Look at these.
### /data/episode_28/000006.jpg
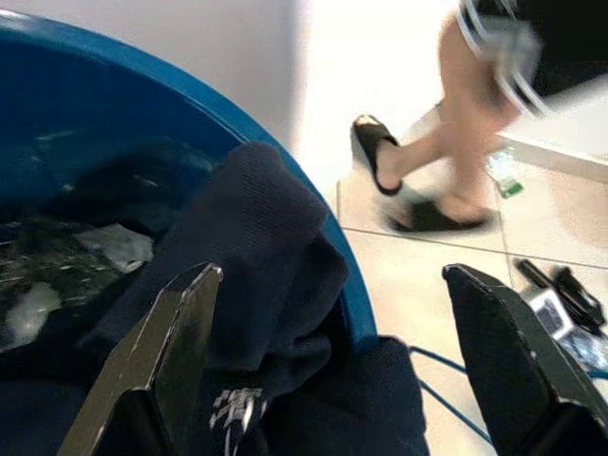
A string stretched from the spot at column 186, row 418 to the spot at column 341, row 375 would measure 8.0 cm.
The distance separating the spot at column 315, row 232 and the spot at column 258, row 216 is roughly 2.1 cm.
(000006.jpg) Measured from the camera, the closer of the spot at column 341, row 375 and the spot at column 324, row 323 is the spot at column 341, row 375.
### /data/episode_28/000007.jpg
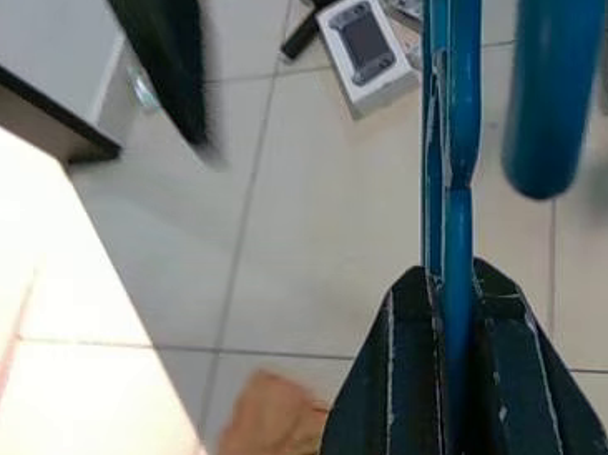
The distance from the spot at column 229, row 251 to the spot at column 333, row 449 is 110.1 cm.
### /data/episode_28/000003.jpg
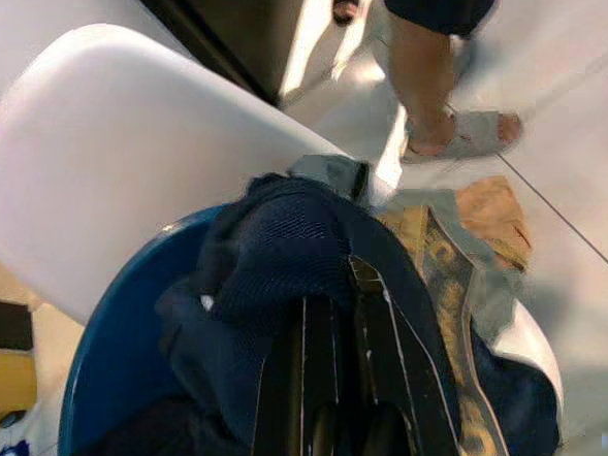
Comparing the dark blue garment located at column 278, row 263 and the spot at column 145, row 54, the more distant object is the spot at column 145, row 54.
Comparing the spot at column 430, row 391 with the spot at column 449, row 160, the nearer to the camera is the spot at column 430, row 391.
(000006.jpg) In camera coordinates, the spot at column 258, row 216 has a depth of 13.9 cm.
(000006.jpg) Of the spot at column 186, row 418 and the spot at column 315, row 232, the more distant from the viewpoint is the spot at column 315, row 232.
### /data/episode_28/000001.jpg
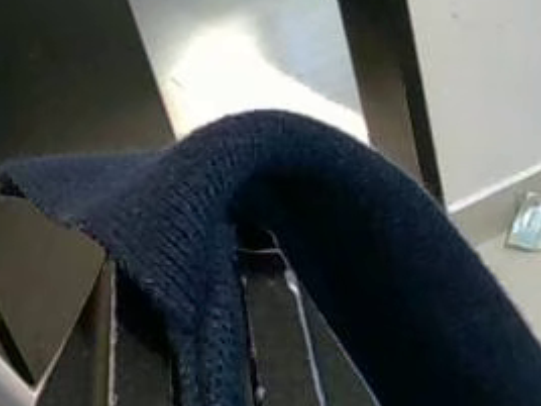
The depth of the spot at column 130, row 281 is 7.6 cm.
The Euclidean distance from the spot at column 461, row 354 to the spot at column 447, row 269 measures 1.0 cm.
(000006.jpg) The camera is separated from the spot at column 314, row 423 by 14.2 cm.
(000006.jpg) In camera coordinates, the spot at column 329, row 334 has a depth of 17.0 cm.
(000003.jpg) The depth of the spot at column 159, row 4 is 83.8 cm.
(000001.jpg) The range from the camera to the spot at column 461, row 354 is 10.5 cm.
